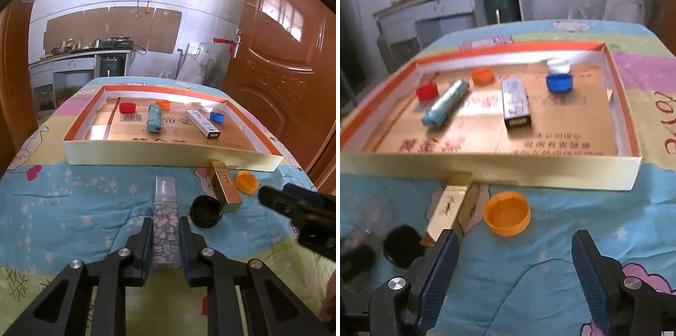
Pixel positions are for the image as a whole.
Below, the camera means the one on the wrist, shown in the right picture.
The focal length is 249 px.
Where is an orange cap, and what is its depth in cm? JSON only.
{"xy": [507, 214], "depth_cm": 16.3}
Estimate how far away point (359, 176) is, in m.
0.22
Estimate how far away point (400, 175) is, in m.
0.21
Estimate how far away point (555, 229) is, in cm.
15.4
